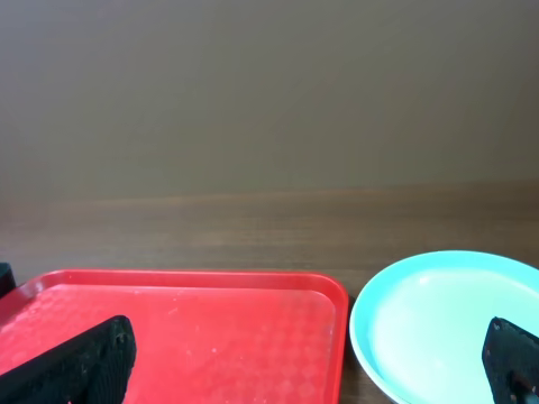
Question: find the forward offset of the plate @ x=428, y=303 from the fingertips along the gripper's pointing direction
Reply in plain English.
Answer: 20.5 centimetres forward.

Question: What's the spacing between the jaw tips and the red tray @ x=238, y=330? Reply in plain English.
Answer: About 28.0 centimetres straight-line.

Question: Relative to my fingertips, how far to the side is the plate @ x=428, y=303? Reply in plain English.
Answer: From here, 11.3 centimetres to the right.

